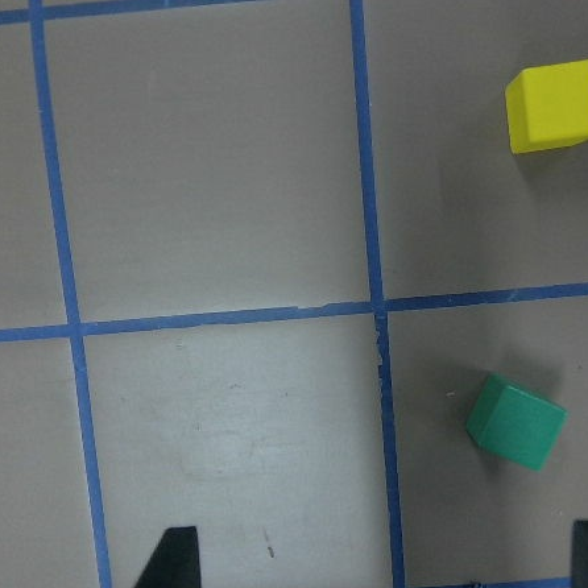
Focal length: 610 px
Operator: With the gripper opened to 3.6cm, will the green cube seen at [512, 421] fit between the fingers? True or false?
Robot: False.
